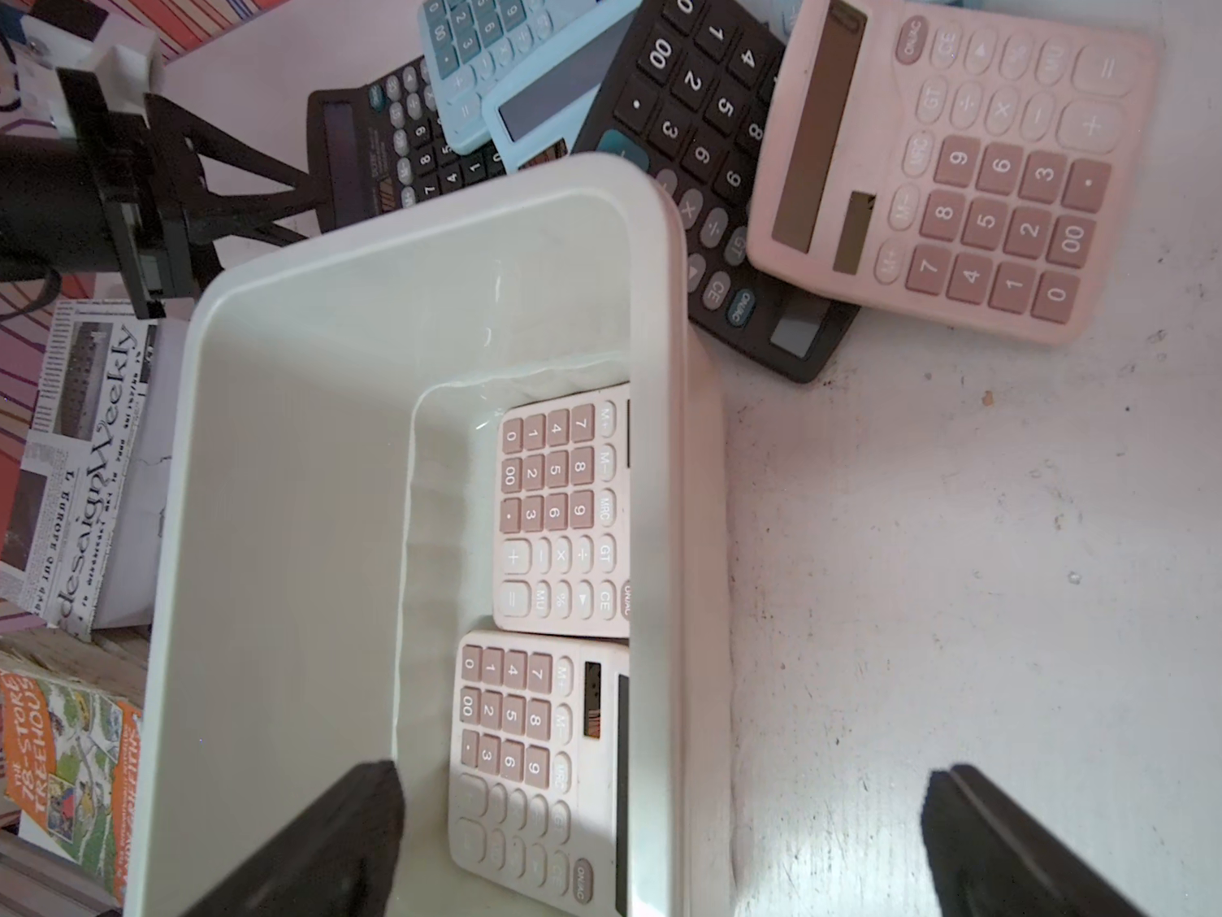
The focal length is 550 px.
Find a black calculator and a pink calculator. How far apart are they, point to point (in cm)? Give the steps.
Black calculator: at (680, 106), depth ≈ 24.4 cm
Pink calculator: at (956, 127), depth ≈ 23.1 cm
Gap across the image ≈ 11.8 cm
Depth gap = 24.4 - 23.1 = 1.3 cm
Straight-line distance = sqrt(gap across the image^2 + depth gap^2) = sqrt(11.8^2 + 1.3^2) = 11.9 cm
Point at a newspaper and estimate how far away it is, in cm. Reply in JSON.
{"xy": [95, 371], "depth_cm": 45.5}
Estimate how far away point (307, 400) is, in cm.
24.6
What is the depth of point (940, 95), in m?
0.231
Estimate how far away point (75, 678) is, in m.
0.365
